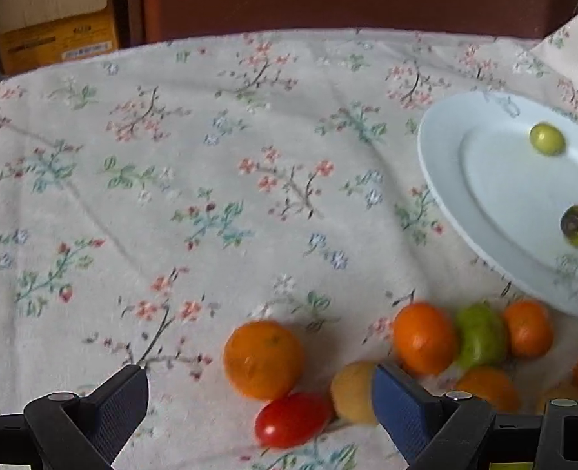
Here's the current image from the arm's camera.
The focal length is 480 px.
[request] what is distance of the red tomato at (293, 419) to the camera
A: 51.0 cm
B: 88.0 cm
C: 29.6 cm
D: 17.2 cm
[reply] D: 17.2 cm
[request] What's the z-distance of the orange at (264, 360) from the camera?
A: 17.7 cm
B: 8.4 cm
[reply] A: 17.7 cm
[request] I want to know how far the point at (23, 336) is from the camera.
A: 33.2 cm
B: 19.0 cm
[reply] B: 19.0 cm
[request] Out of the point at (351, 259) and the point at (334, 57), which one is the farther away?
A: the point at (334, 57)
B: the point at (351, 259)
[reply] A: the point at (334, 57)
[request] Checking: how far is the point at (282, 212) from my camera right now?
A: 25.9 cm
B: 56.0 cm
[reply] A: 25.9 cm
